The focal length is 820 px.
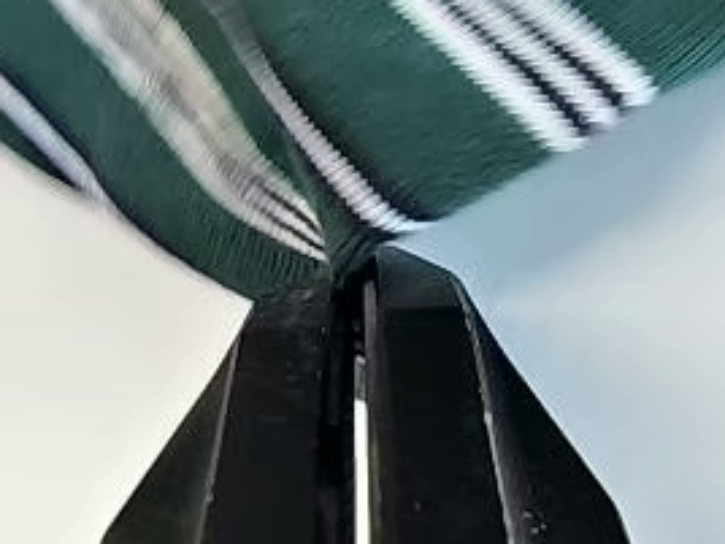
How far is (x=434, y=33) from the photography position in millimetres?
82

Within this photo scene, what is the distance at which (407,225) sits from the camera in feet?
0.29

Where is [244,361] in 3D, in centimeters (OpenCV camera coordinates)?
(-1.0, 0.8, 7.2)

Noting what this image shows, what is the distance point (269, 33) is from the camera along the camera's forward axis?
0.09 metres

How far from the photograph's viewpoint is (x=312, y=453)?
0.211 ft

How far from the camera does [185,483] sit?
2.50 inches

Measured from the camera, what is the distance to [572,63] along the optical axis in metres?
0.08

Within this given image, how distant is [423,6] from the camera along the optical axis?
0.08 meters

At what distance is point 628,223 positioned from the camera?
3.66 inches

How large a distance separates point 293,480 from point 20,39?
82 millimetres

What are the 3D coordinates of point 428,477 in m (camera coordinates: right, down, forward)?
(0.005, 0.016, 0.063)

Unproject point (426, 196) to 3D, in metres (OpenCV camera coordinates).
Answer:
(0.007, -0.008, 0.088)

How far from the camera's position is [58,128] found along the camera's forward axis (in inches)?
4.50
